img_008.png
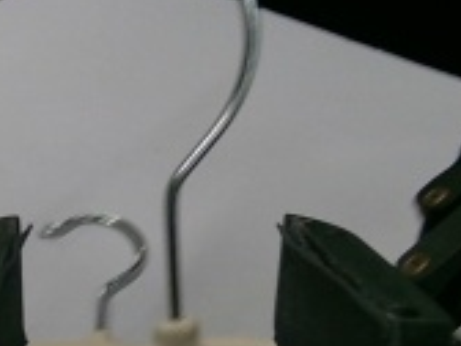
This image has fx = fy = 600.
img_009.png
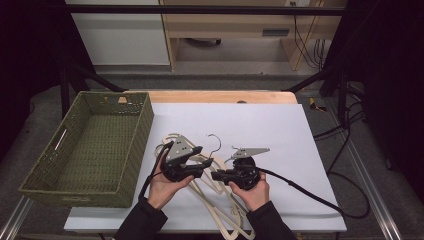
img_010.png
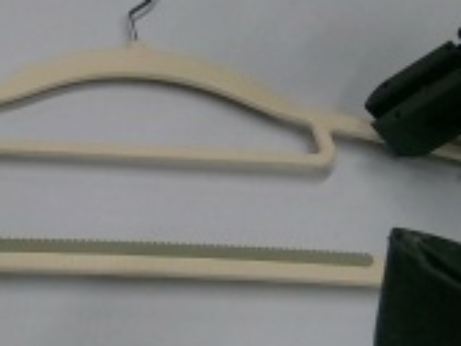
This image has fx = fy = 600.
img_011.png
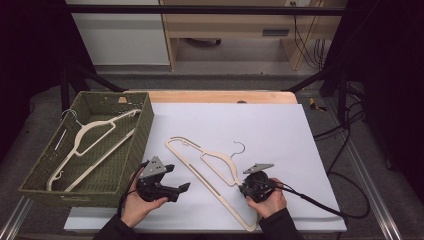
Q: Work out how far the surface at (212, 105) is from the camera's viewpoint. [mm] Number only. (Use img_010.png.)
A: 270
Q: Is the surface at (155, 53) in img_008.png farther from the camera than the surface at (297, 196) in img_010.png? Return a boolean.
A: true
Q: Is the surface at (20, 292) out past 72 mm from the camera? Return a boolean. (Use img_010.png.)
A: true
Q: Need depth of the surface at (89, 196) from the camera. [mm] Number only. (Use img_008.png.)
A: 319
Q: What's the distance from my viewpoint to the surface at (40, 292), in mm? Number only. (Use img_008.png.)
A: 263
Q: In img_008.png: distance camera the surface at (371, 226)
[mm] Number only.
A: 340
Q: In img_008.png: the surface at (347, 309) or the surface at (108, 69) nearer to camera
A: surface at (347, 309)
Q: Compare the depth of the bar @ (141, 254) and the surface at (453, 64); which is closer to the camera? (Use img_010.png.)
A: bar @ (141, 254)
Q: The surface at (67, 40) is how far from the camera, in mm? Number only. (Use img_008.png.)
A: 443
